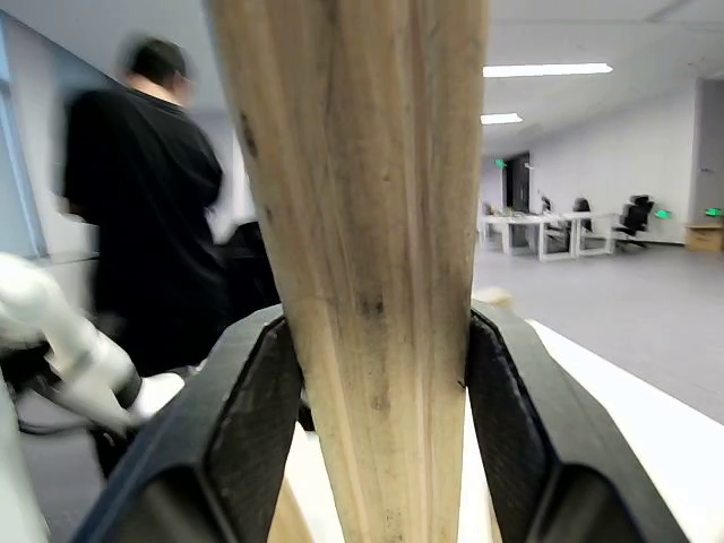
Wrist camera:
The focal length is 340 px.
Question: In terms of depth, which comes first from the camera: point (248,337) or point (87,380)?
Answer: point (248,337)

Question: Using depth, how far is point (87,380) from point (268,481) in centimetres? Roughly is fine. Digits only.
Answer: 38

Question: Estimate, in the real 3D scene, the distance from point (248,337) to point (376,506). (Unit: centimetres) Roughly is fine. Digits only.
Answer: 7

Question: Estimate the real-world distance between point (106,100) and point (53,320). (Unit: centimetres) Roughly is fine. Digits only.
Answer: 85

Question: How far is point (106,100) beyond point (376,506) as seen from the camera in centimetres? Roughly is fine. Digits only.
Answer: 76

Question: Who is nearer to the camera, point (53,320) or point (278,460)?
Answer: point (278,460)

